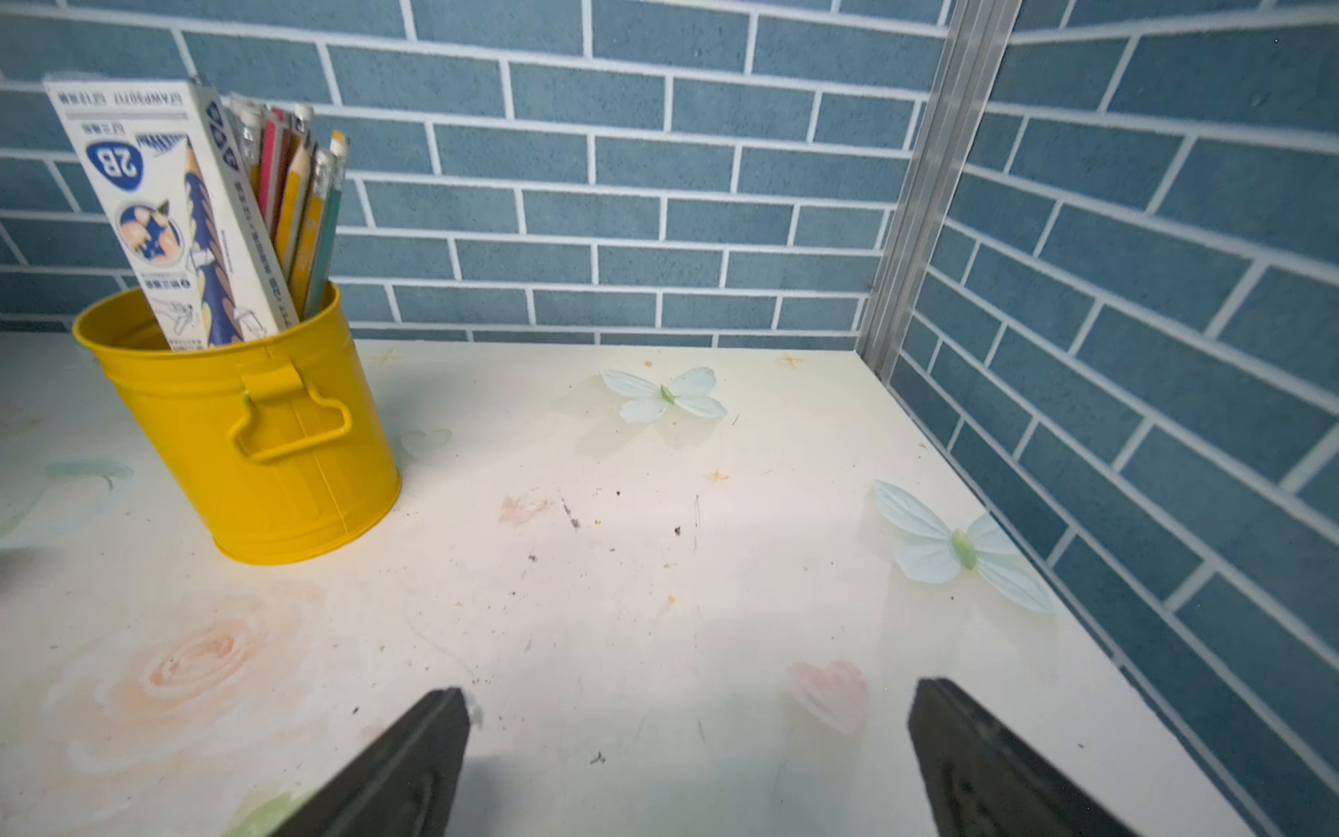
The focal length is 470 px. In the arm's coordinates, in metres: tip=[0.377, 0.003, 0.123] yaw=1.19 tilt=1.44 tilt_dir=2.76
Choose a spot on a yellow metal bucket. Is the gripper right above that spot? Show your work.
Yellow metal bucket: at (246, 427)
Where the gripper would land: below the picture
Error right in the picture ≈ -0.192 m
Error up in the picture ≈ 0.121 m
Picture right, in the arm's axes = (cos(yaw), sin(yaw)) = (cos(1.19), sin(1.19)) = (0.372, 0.928)
Picture up, in the arm's axes = (-sin(yaw), cos(yaw)) = (-0.928, 0.372)
Move = error right · picture right + error up · picture up = -0.192 · (0.372, 0.928) + 0.121 · (-0.928, 0.372) = (-0.184, -0.133) m
Goal = tip + move = (0.377, 0.003) + (-0.184, -0.133) = (0.193, -0.130) m
Length of the move = √((-0.184)² + (-0.133)²) = 0.227 m
Lined up (within 0.02 m)? 0.227 ≥ 0.02, so no
